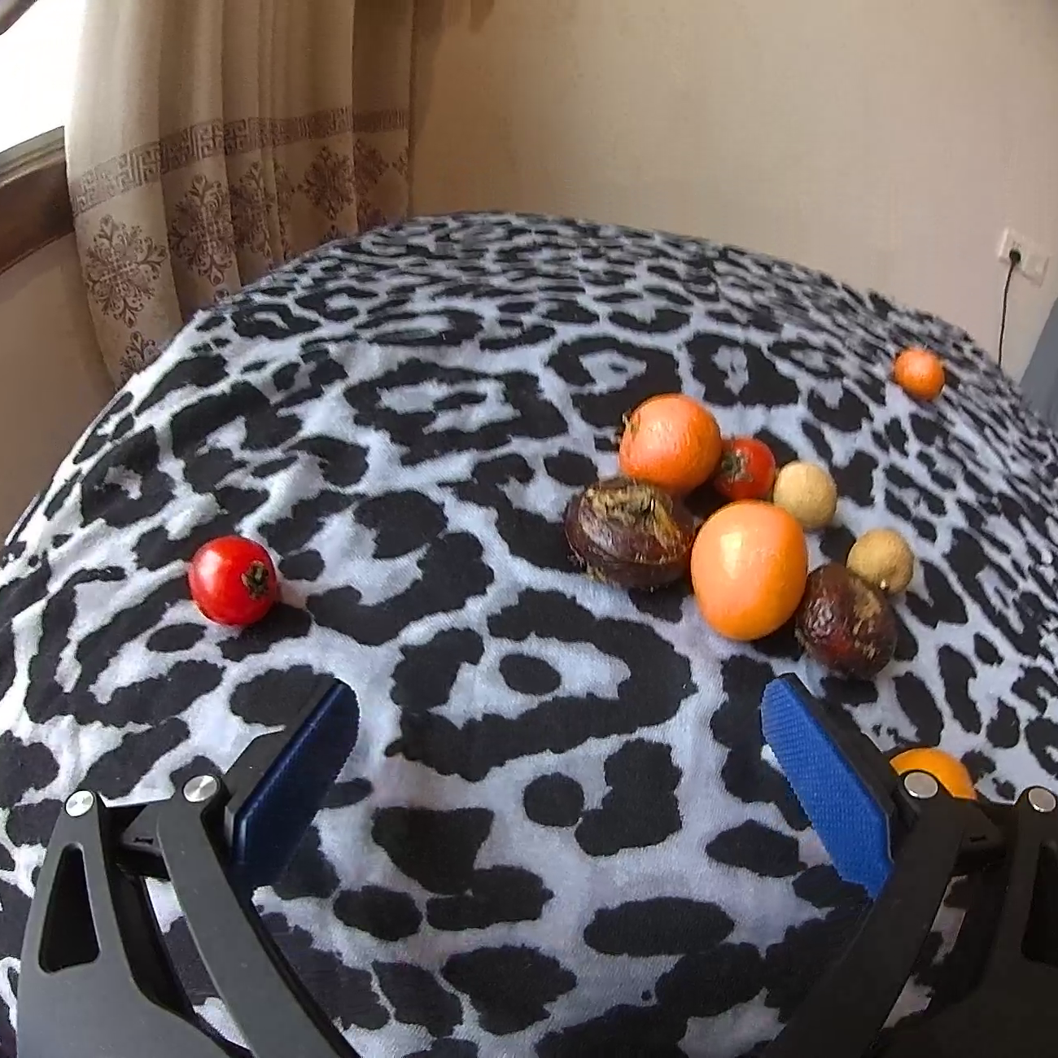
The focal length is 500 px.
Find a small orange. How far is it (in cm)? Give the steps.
Position in the image: (751, 553)
Endpoints: (748, 500), (748, 640)
Span in pixels = 640 - 500 = 140 px
Real span: about 4.1 cm
Distance from the camera = focal length * real span / span in pixels = 500 * 4.1 / 140 = 14.6 cm
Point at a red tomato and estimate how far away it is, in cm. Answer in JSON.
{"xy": [231, 570], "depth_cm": 12.4}
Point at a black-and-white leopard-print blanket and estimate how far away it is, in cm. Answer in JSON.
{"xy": [561, 850], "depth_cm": 10.3}
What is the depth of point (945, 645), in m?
0.151
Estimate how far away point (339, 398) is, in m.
0.209
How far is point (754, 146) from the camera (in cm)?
77.5
